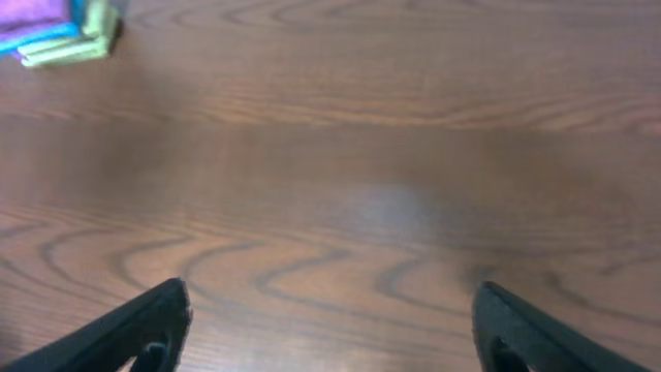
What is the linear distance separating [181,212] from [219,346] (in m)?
0.178

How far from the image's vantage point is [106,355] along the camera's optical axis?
62mm

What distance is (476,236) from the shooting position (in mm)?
371

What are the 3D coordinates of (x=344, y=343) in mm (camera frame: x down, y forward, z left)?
(162, 340, -17)

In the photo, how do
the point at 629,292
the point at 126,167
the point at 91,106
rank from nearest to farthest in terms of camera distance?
1. the point at 629,292
2. the point at 126,167
3. the point at 91,106

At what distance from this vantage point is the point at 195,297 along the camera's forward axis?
15.14 inches

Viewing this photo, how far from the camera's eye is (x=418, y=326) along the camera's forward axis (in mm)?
338

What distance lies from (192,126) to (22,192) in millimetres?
272

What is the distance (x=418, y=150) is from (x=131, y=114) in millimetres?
453

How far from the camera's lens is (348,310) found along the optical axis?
0.354 metres

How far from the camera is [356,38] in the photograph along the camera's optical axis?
1.784 feet

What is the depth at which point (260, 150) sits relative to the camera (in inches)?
18.41

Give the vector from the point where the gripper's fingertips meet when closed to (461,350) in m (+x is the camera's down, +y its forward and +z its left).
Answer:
(0.127, 0.228, -0.130)

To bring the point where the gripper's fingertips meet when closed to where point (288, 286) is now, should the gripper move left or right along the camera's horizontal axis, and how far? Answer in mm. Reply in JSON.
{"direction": "left", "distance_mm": 43}

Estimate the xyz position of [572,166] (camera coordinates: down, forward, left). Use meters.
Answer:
(-0.021, 0.392, -0.290)

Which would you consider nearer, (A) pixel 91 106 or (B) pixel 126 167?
(B) pixel 126 167

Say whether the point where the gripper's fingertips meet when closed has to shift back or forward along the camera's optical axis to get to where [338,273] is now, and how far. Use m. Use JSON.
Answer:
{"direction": "forward", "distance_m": 0.279}

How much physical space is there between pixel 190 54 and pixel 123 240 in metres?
0.340

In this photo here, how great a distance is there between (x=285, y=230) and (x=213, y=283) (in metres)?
0.103

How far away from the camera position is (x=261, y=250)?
39.9cm

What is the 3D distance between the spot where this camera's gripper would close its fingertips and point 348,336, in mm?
277

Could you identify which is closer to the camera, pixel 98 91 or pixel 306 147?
pixel 306 147

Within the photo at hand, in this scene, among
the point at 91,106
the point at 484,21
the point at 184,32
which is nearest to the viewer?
the point at 484,21

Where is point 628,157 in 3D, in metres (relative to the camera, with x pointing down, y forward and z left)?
(-0.031, 0.387, -0.352)

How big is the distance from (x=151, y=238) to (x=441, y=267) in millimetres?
356

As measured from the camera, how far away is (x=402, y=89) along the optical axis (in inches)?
18.97

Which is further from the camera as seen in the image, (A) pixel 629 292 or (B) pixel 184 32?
(B) pixel 184 32
